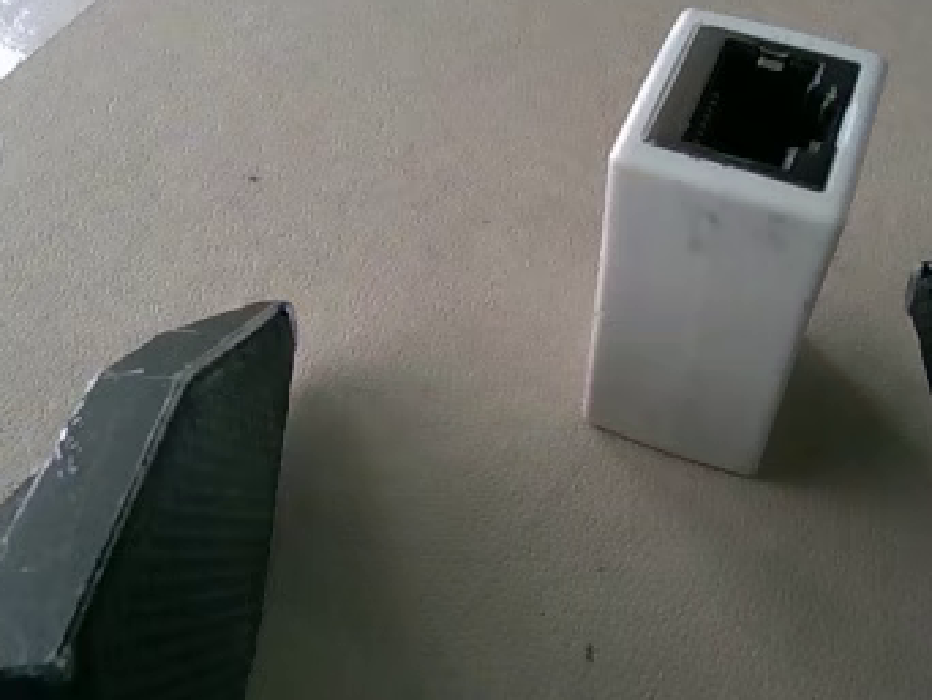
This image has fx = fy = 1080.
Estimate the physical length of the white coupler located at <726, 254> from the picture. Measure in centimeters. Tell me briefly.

Around 3.9 cm, longest side.

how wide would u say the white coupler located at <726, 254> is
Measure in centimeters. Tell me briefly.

Approximately 1.7 cm.

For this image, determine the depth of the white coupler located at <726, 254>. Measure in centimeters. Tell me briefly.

Somewhere near 8.1 cm.

